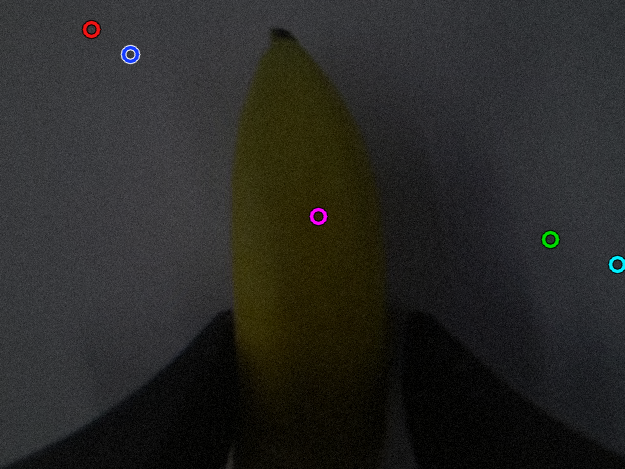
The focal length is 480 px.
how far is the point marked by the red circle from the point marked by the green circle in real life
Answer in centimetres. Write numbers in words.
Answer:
Fourteen centimetres.
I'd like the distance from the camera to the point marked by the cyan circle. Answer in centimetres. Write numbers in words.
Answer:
Fourteen centimetres.
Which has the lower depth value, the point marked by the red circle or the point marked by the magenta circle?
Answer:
The point marked by the magenta circle.
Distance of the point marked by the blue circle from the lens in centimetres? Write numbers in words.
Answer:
Thirteen centimetres.
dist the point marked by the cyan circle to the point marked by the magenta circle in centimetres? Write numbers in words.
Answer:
Ten centimetres.
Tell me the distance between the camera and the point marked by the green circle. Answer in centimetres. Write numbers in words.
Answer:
Fourteen centimetres.
